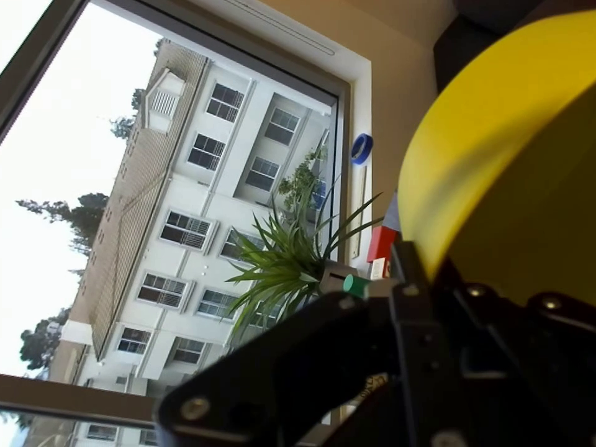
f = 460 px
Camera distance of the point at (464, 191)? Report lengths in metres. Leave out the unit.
0.124
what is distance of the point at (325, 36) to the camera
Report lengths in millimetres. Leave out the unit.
1561
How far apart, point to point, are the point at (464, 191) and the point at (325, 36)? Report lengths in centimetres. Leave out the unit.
157.2
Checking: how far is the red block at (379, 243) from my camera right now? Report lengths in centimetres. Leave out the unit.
72.1
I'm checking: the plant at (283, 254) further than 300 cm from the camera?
No.
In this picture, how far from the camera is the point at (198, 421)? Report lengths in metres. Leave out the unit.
0.083
